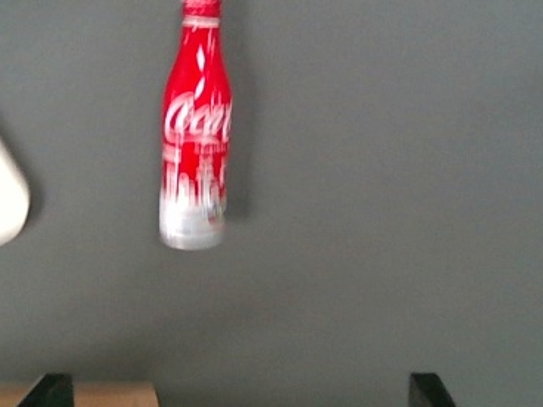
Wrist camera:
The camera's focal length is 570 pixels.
<question>Does the bottle at (195, 145) sit beyond the 20 cm mark from the camera?</question>
<answer>yes</answer>
<question>Measure the straight-line distance from the bottle at (195, 145) to pixel (381, 218). In centimeters, please.</question>
<answer>17 cm</answer>
<question>Of pixel (68, 367) and pixel (523, 59), is the latter farther from the camera?</question>
<answer>no</answer>
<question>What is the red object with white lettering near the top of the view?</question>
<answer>A Coca-Cola bottle</answer>
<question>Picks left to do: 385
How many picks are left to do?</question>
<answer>385 picks</answer>
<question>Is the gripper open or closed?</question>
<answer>Open</answer>
<question>Find out if pixel (306, 303) is farther than 30 cm from the camera</question>
<answer>yes</answer>
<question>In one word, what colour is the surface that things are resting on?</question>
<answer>Grey</answer>
